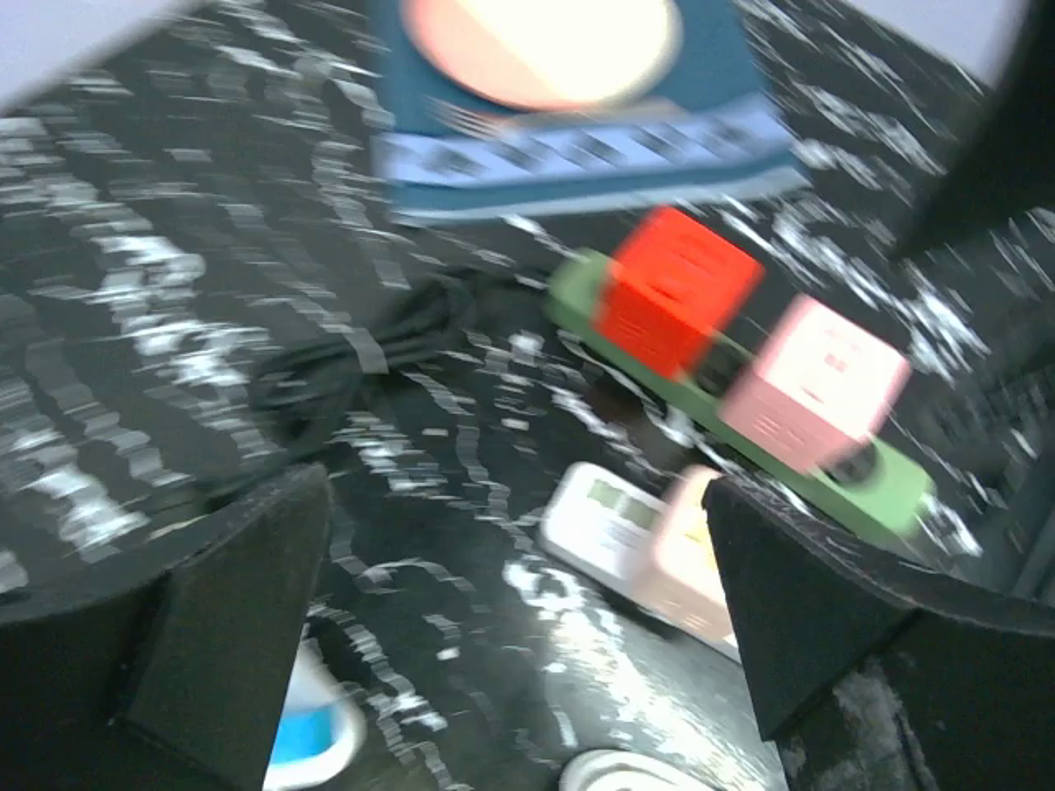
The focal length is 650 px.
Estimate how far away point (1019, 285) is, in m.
0.459
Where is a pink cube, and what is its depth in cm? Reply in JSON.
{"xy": [815, 396], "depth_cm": 31.3}
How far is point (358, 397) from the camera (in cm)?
38.9
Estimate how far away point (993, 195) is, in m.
0.220
